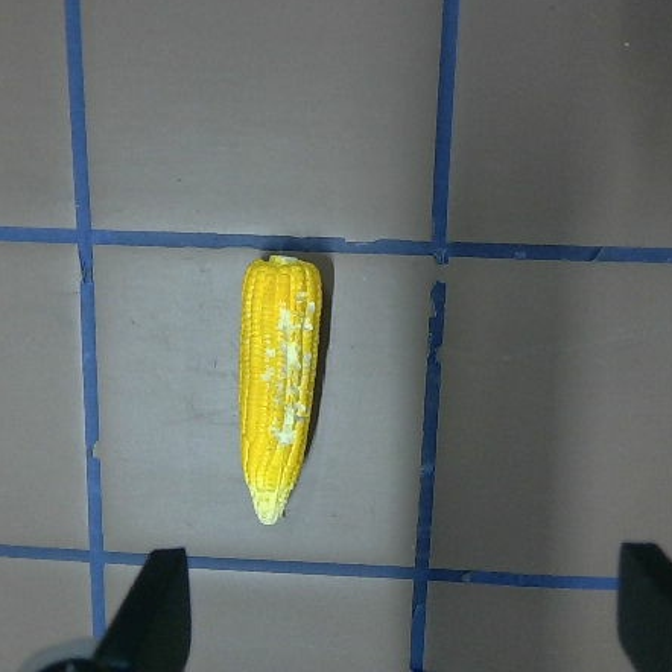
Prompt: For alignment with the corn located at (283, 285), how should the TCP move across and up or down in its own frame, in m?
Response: left 0.051 m, up 0.041 m

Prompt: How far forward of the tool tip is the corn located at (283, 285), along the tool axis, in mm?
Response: 279 mm

